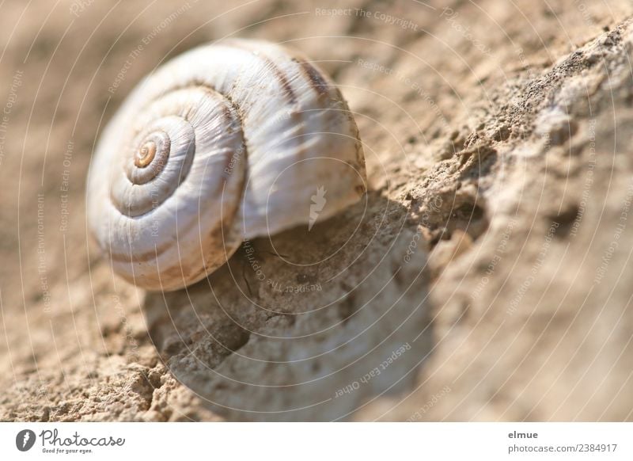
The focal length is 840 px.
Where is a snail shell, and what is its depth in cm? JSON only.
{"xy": [219, 161], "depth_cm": 4.4}
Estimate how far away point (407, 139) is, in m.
0.050
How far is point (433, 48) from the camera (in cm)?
5.3
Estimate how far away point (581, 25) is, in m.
0.048
